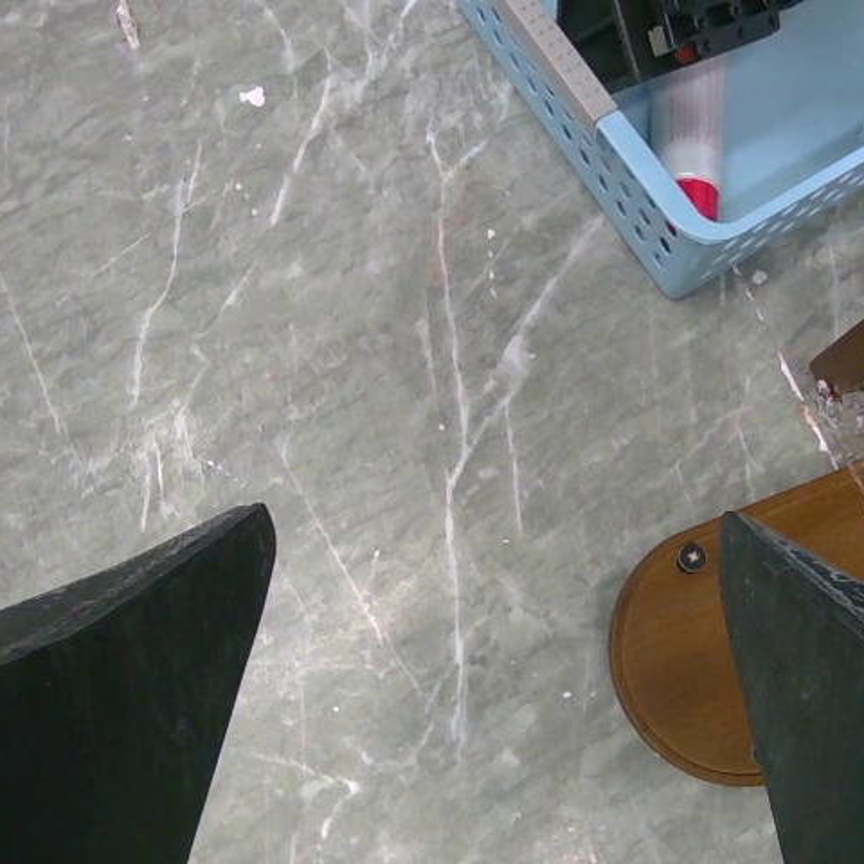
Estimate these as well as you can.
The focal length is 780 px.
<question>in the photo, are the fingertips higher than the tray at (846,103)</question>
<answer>No</answer>
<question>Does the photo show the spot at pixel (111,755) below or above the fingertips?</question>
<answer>Below</answer>
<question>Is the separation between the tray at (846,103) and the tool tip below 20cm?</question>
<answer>No</answer>
